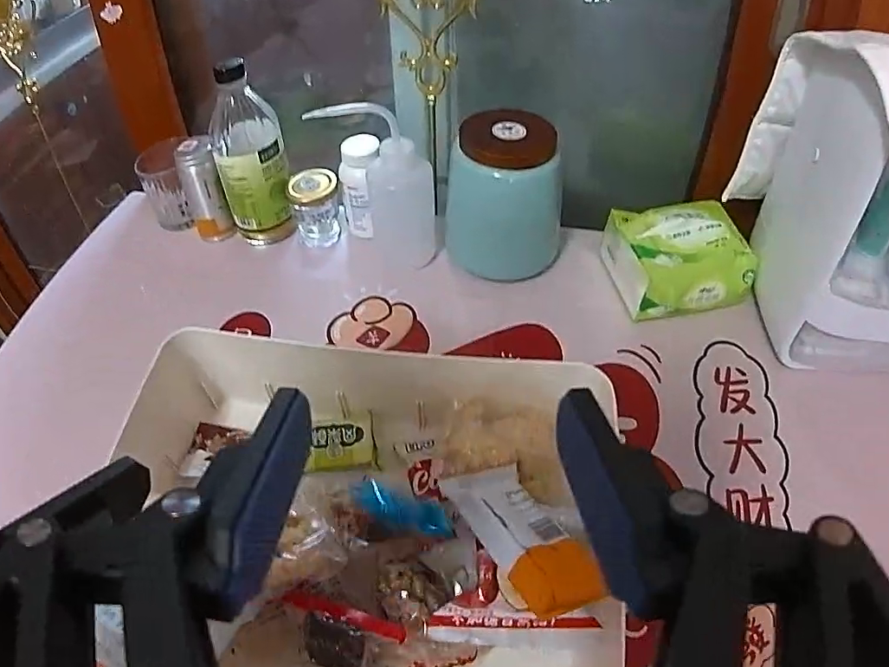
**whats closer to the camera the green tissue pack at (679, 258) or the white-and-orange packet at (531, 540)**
white-and-orange packet

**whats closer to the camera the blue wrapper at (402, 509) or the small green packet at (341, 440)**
blue wrapper

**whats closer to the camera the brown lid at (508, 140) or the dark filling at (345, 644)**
dark filling

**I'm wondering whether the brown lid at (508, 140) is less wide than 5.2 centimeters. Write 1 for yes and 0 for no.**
0

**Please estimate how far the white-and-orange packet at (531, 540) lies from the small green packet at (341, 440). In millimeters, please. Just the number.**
170

